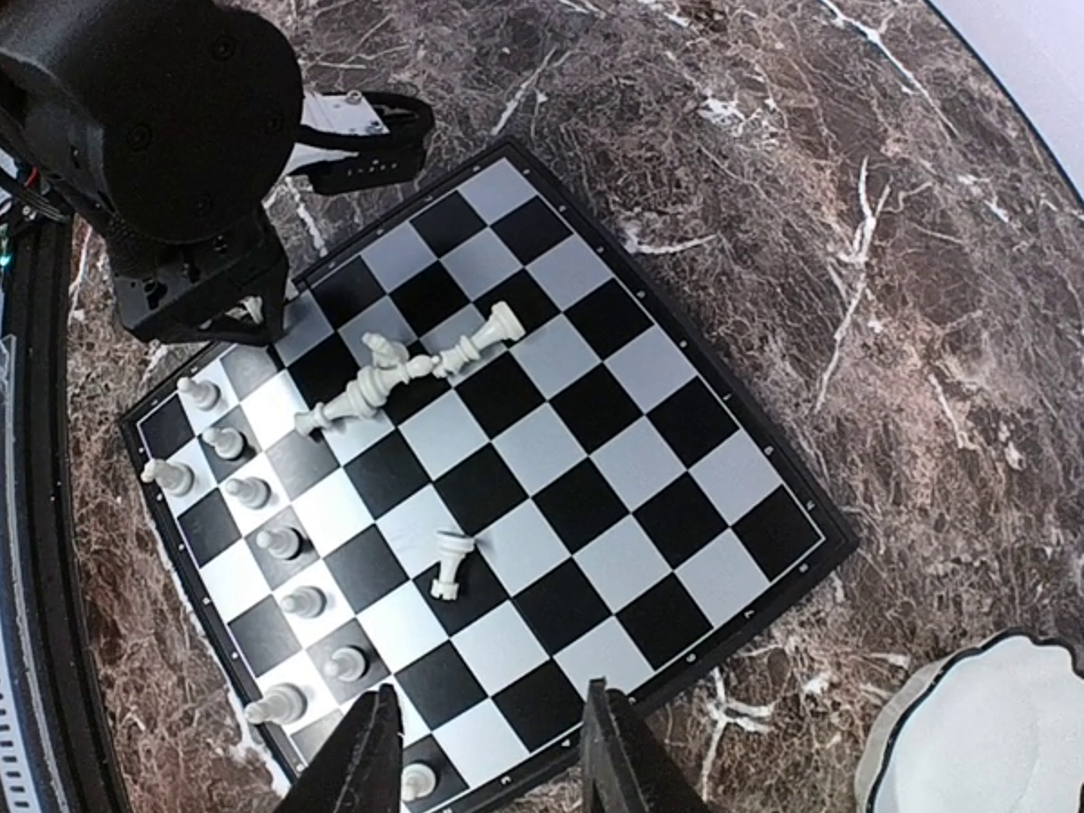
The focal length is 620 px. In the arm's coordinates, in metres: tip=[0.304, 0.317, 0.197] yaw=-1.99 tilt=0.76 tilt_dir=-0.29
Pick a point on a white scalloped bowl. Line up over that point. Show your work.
White scalloped bowl: at (972, 754)
Spot straight below the gripper: (542, 640)
Offset right in the picture ≈ 0.215 m
Offset up in the picture ≈ -0.083 m
Picture right, in the arm's axes = (cos(yaw), sin(yaw)) = (cos(-1.99), sin(-1.99)) = (-0.407, -0.913)
Picture up, in the arm's axes = (-sin(yaw), cos(yaw)) = (0.913, -0.407)
Move = offset right · picture right + offset up · picture up = 0.215 · (-0.407, -0.913) + (-0.083) · (0.913, -0.407) = (-0.163, -0.163) m
Target = tip + move = (0.304, 0.317) + (-0.163, -0.163) = (0.141, 0.154) m
Length of the move = √((-0.163)² + (-0.163)²) = 0.231 m
Lined up before moving (within 0.02 m)? 0.231 ≥ 0.02, so no
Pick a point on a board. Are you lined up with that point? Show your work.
Board: at (644, 515)
Spot straight below the gripper: (542, 640)
Offset right in the picture ≈ 0.045 m
Offset up in the picture ≈ 0.053 m
Picture right, in the arm's axes = (cos(yaw), sin(yaw)) = (cos(-1.99), sin(-1.99)) = (-0.407, -0.913)
Picture up, in the arm's axes = (-sin(yaw), cos(yaw)) = (0.913, -0.407)
Move = offset right · picture right + offset up · picture up = 0.045 · (-0.407, -0.913) + 0.053 · (0.913, -0.407) = (0.030, -0.063) m
Target = tip + move = (0.304, 0.317) + (0.030, -0.063) = (0.334, 0.254) m
Length of the move = √(0.030² + (-0.063)²) = 0.070 m
Lined up (within 0.02 m)? 0.070 ≥ 0.02, so no
